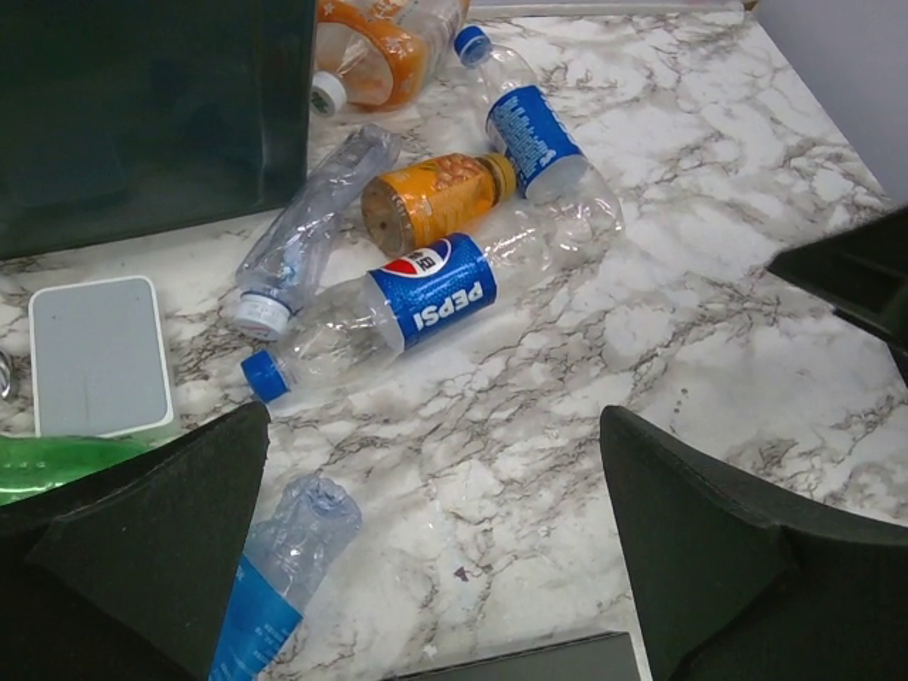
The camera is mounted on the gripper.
<question>With view-space z negative in front of the camera, would the orange bottle at [379, 48] or the green bottle at [36, 464] have a z of smaller magnitude? Answer the orange bottle at [379, 48] or the green bottle at [36, 464].</question>
<answer>The green bottle.</answer>
<question>Suppose the green bottle at [36, 464] is rotated so it points at the orange bottle at [379, 48]. Does it then point right or left in the camera's view?</question>
<answer>Right.</answer>
<question>If this image were shown on a transparent display and viewed from its back, is the green bottle at [36, 464] to the left or right of the orange bottle at [379, 48]?</question>
<answer>Right.</answer>
<question>In image coordinates where y increases downward, which object has the smaller y value: the green bottle at [36, 464] or the orange bottle at [379, 48]?</question>
<answer>The orange bottle.</answer>
<question>Subtracting the camera distance of the orange bottle at [379, 48] from that of the green bottle at [36, 464], is the result positive or negative?</question>
<answer>Negative.</answer>
